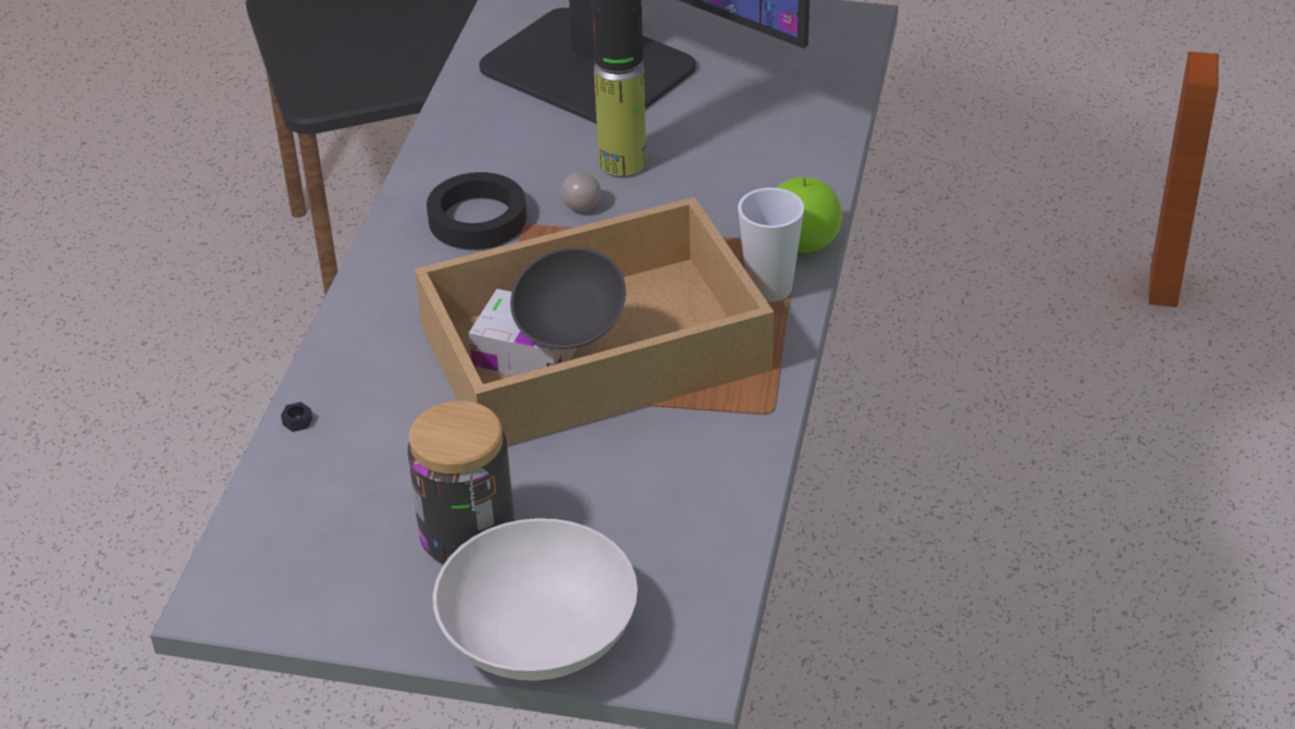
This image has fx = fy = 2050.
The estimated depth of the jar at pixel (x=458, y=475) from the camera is 1.76 m.
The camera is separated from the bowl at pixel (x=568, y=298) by 2.01 m.
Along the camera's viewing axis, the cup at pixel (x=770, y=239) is 2.03 m out.
